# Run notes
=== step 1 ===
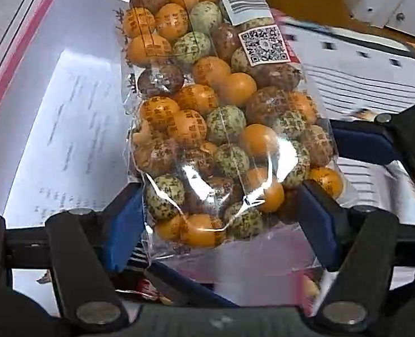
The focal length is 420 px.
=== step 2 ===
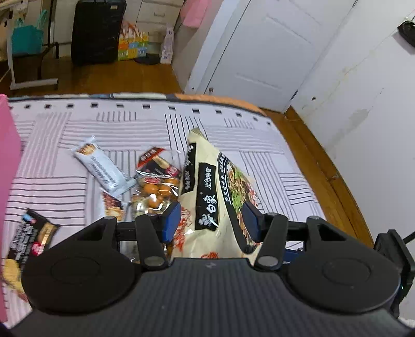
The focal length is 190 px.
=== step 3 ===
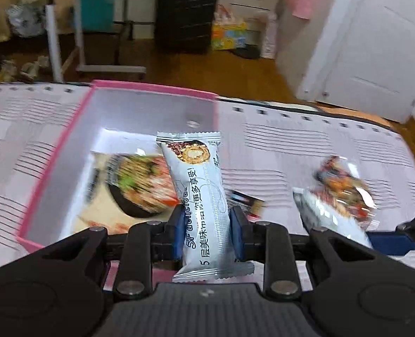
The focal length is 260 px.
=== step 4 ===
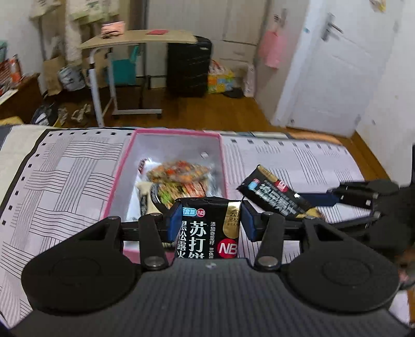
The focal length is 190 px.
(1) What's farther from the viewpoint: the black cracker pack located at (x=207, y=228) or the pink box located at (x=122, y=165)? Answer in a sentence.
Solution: Between the black cracker pack located at (x=207, y=228) and the pink box located at (x=122, y=165), the one lying at greater depth is the pink box.
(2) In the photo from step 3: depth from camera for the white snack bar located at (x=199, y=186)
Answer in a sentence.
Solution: The photo places the white snack bar located at (x=199, y=186) at a depth of 15.5 centimeters.
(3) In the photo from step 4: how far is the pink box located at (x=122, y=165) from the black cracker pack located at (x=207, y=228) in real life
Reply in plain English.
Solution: Straight-line distance, the black cracker pack located at (x=207, y=228) to the pink box located at (x=122, y=165): 27.3 centimeters.
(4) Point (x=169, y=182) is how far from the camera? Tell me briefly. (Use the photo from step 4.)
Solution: Point (x=169, y=182) is at a depth of 37.4 centimeters.
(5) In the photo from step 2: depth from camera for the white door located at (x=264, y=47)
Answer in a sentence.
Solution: The white door located at (x=264, y=47) lies at roughly 110.4 centimeters from the camera.
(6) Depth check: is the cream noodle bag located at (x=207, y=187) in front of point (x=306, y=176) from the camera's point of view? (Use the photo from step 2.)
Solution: yes
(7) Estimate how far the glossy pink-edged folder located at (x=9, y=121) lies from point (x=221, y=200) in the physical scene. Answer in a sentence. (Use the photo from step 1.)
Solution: The actual distance between point (x=221, y=200) and the glossy pink-edged folder located at (x=9, y=121) is close to 20.0 centimeters.
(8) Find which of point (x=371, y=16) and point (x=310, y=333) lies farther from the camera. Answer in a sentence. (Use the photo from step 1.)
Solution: When point (x=371, y=16) and point (x=310, y=333) are compared by camera distance, the farther is point (x=371, y=16).
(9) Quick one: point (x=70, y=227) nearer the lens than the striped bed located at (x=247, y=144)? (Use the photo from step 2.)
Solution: yes
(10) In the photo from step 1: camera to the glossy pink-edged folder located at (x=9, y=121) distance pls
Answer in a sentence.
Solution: The depth of the glossy pink-edged folder located at (x=9, y=121) is 28.5 centimeters.
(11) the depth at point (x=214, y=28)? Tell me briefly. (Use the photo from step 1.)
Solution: Point (x=214, y=28) has a depth from the camera of 19.1 centimeters.
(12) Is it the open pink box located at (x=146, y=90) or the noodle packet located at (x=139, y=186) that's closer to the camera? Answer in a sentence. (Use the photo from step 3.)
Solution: Looking at the open pink box located at (x=146, y=90) and the noodle packet located at (x=139, y=186), the camera sits closer to the noodle packet.
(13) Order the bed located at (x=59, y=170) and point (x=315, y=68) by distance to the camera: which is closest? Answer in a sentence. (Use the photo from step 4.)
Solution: In the comparison between the bed located at (x=59, y=170) and point (x=315, y=68), the closer to the camera is the bed located at (x=59, y=170).
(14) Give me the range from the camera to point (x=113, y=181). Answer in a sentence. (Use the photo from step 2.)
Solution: From the look of it, point (x=113, y=181) is 23.8 centimeters from the camera.
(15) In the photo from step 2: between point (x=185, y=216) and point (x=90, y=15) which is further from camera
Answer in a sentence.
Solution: Looking at point (x=185, y=216) and point (x=90, y=15), the one further back is point (x=90, y=15).
